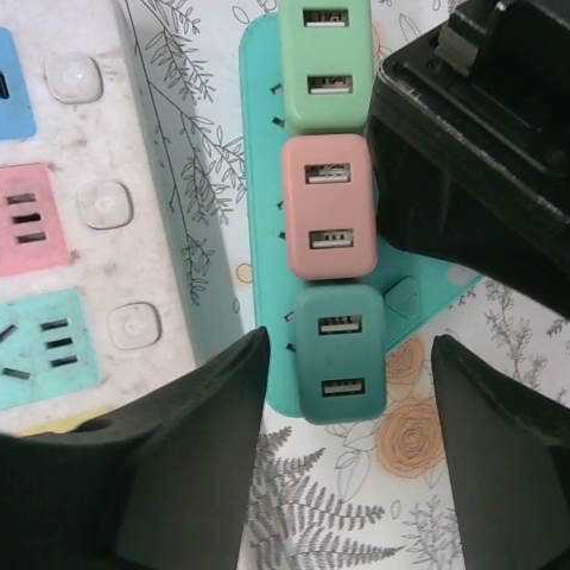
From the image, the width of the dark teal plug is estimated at 2.6 cm.
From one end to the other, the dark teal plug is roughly 4.1 cm.
